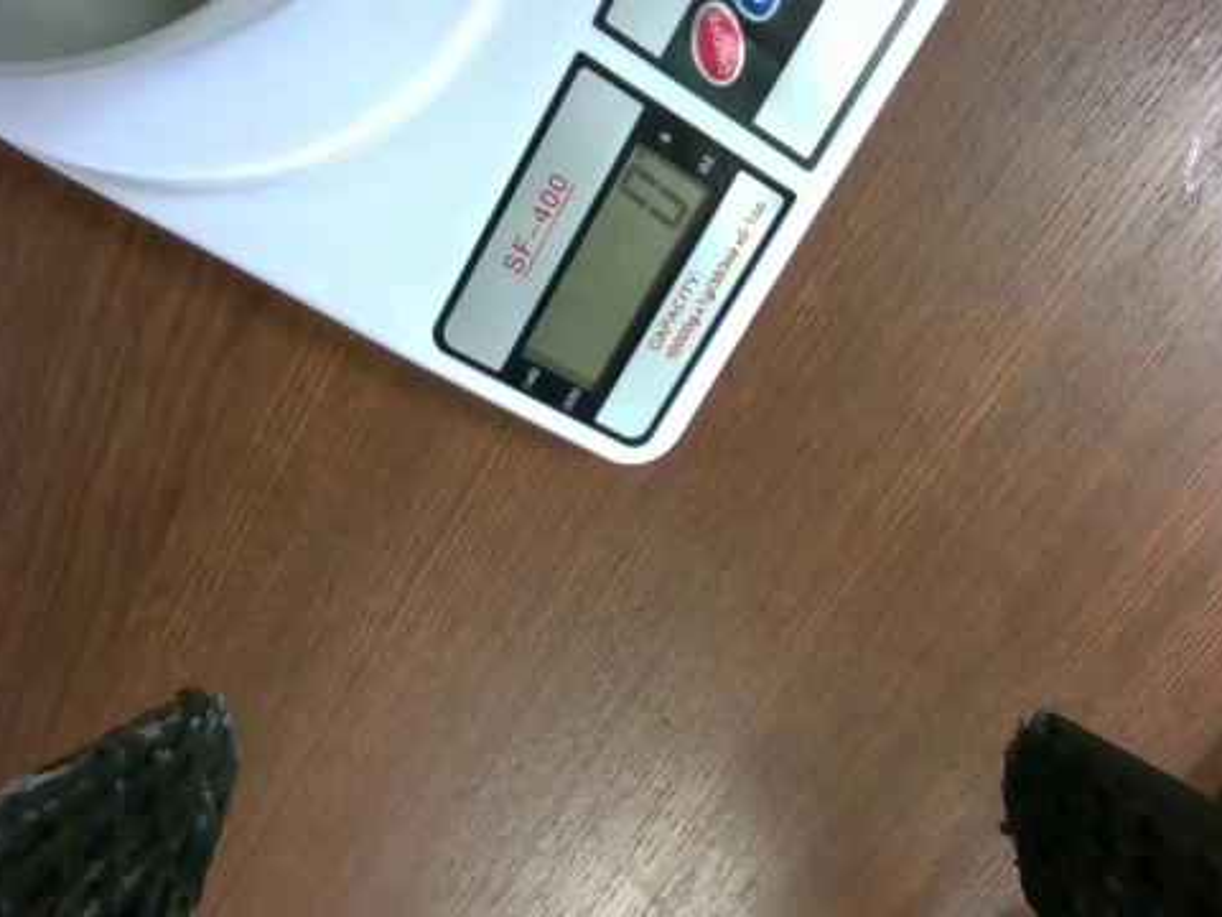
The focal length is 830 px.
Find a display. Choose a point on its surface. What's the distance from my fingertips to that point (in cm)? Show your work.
Where the fingertips would meet: pixel (627, 752), depth ≈ 9.5 cm
Display: pixel (653, 205), depth ≈ 17.9 cm
Ahead = object depth - fingertip depth = 17.9 - 9.5 = 8.4 cm
Right of the fingertips ≈ 0.5 cm
Down from the fingertips ≈ -8.9 cm
Distance = √(ahead² + right² + down²) = √(8.4² + 0.5² + (-8.9)²) = 12.2 cm
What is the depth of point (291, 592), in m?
0.220
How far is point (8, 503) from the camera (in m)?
0.209
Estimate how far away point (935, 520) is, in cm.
22.4
